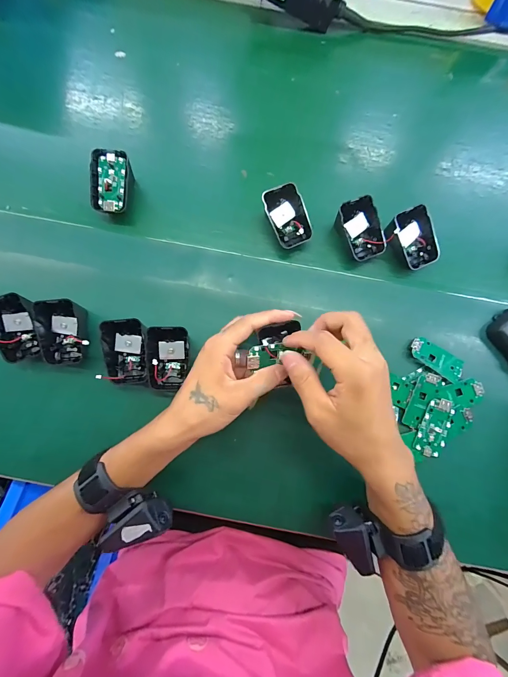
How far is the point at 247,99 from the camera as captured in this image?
1.658ft

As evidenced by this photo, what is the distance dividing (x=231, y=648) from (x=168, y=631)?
72 mm

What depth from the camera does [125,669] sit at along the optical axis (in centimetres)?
29.8

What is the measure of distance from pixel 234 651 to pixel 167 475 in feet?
0.630

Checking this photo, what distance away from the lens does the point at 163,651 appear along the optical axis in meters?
0.305

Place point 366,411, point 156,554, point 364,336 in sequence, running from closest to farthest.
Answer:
point 366,411, point 364,336, point 156,554

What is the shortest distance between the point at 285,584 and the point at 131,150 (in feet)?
2.029

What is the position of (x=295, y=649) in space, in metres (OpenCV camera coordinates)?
(0.047, 0.354, 0.333)

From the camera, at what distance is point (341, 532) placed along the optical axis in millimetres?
257

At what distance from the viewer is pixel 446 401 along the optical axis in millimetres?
324

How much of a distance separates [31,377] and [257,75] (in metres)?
0.569

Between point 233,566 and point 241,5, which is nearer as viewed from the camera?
point 233,566

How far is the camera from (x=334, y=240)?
14.83 inches

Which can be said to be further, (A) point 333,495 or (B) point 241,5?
(B) point 241,5

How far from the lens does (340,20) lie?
0.433 meters

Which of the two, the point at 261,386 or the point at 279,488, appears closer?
the point at 261,386

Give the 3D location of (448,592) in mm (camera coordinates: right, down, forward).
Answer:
(168, 219, 252)

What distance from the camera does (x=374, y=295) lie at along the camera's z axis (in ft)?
1.183

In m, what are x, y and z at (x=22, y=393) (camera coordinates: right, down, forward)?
(-0.265, 0.063, 0.335)

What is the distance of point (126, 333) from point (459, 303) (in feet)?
1.273

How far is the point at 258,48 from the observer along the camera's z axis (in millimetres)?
468

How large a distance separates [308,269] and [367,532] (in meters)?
0.280

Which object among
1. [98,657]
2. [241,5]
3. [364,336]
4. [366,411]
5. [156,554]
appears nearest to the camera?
[366,411]
